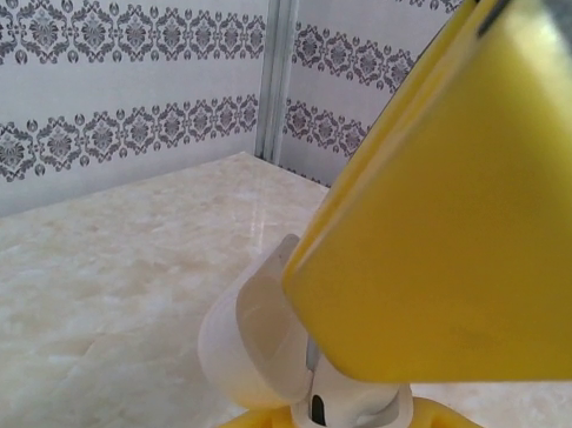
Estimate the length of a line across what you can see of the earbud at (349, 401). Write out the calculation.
Physical size ≈ 1.2 cm
Edges: (312, 386), (379, 413)
Apparent size = √((379 − 312)² + (413 − 386)²) = 72 px
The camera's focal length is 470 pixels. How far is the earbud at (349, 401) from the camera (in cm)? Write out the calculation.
Depth = focal length × physical size / apparent size = 470 × 1.2 / 72 = 7.8 cm
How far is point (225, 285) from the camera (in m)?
0.519
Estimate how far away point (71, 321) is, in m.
0.425
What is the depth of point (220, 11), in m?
0.718
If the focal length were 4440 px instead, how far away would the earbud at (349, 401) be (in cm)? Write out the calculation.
Depth = focal length × physical size / apparent size = 4440 × 1.2 / 72 = 74.0 cm
